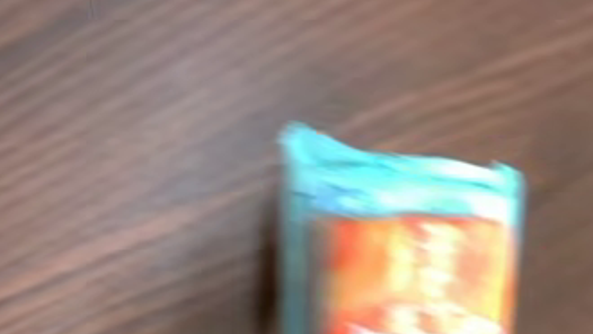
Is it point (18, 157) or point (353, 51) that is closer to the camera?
point (18, 157)

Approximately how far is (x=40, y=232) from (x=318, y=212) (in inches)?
6.39

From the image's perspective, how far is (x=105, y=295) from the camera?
262mm

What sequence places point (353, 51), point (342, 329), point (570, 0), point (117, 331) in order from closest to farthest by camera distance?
point (342, 329) → point (117, 331) → point (353, 51) → point (570, 0)

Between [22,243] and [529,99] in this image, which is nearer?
[22,243]

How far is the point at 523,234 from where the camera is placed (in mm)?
296

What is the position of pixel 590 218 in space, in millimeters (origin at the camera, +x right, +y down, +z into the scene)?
(156, 27, 303)

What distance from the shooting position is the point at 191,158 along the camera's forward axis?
0.277 meters

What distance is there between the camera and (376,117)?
11.56 inches

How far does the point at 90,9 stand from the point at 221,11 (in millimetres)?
60

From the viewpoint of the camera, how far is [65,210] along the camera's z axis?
26.6 centimetres

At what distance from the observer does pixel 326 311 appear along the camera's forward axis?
0.476 ft

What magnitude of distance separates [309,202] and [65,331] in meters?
0.157

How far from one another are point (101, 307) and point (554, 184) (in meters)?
0.234

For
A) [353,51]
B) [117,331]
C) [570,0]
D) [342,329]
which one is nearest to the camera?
[342,329]

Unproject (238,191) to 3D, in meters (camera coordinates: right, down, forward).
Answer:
(-0.027, 0.012, 0.278)

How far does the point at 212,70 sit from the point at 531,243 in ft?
0.598

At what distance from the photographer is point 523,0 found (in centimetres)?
31.6

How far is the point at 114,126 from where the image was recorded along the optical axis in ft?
0.901

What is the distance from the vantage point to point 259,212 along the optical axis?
0.278 metres

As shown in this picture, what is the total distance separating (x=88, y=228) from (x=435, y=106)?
0.178m

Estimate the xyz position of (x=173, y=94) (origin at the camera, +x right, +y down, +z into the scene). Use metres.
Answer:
(-0.057, -0.033, 0.281)

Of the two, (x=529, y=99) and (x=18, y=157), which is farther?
(x=529, y=99)
